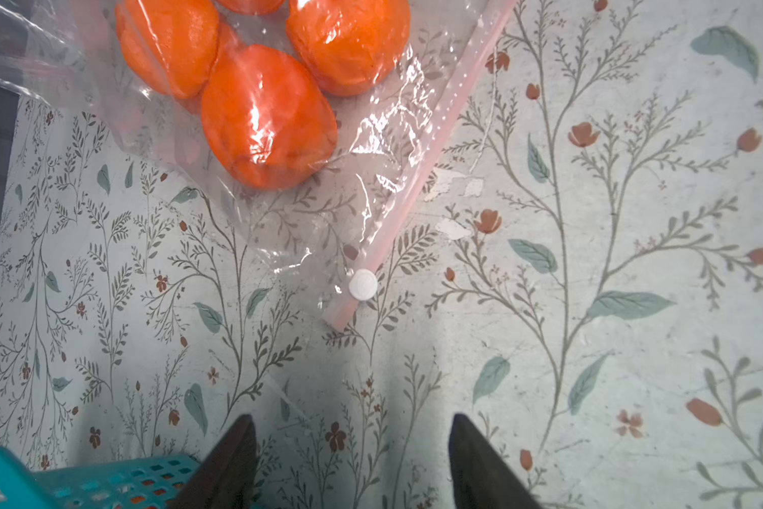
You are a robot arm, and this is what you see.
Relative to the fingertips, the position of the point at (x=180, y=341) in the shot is higher.
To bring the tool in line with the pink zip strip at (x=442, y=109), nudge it right.
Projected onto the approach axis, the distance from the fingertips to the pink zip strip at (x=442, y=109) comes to 14 cm.
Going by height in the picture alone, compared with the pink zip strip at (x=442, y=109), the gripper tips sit lower.
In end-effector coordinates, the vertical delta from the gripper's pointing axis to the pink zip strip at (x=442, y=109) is 6 cm up.
